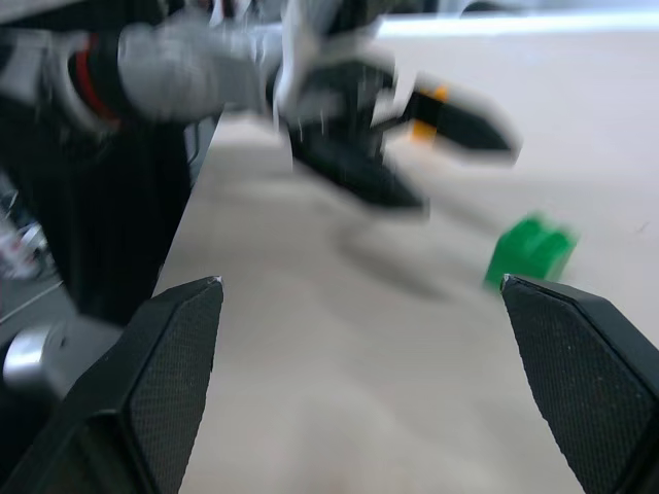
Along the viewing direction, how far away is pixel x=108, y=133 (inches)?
approx. 12.7 inches
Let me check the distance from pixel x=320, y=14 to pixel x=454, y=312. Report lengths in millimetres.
approx. 169 millimetres
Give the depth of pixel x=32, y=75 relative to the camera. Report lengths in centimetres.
approx. 28.7 centimetres
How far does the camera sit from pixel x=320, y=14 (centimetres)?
approx. 19.5 centimetres
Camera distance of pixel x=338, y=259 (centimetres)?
approx. 26.1 centimetres
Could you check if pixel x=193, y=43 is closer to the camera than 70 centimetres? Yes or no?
yes
